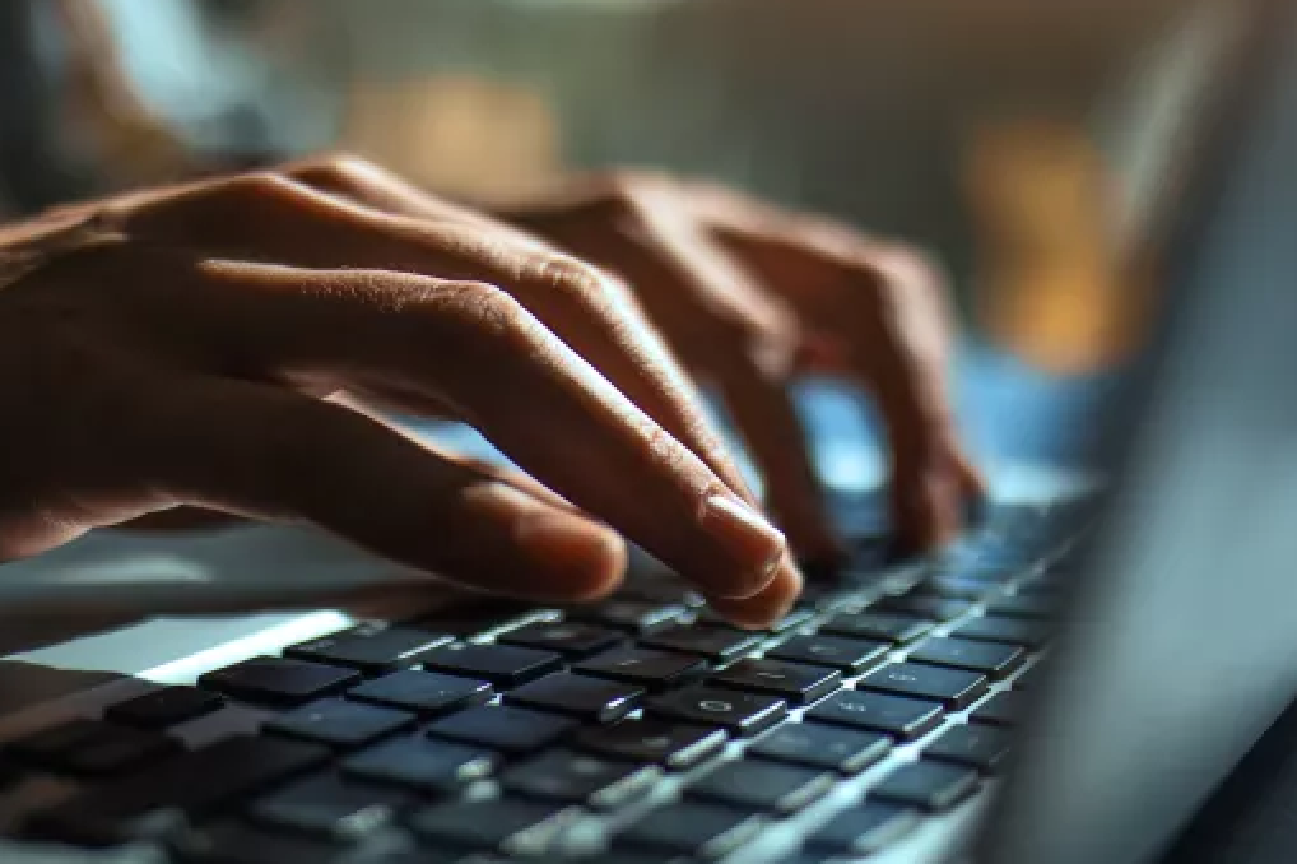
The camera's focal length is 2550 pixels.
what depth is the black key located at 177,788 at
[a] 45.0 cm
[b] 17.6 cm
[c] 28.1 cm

[c]

